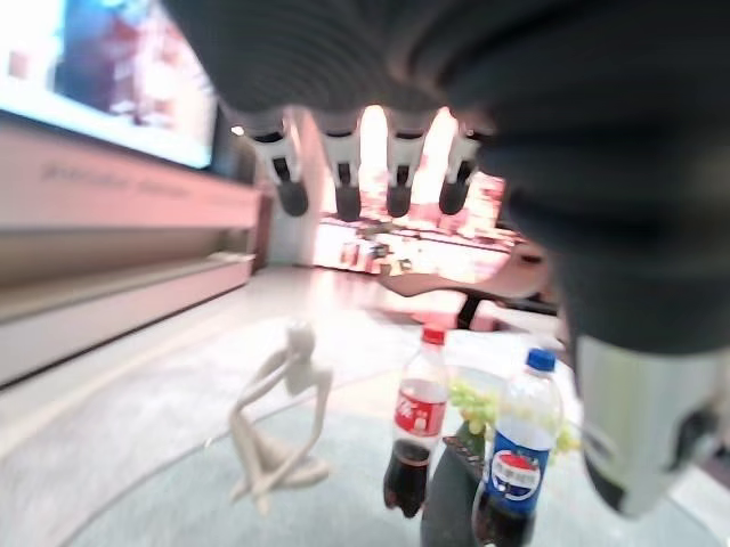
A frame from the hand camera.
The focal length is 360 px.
Taking the spot at (664,294) as the reference, how far behind it is the spot at (505,506) in depth?
=> 0.328 metres.
How much distance separates the camera from the spot at (277,60)?
=> 0.067 metres.
Depth check: is the spot at (353,484) in front of the spot at (87,206) from the camera's point of view? (Y/N)
=> Y.
Calculate the distance from the spot at (664,294) to the spot at (57,317).
=> 1.606 metres.
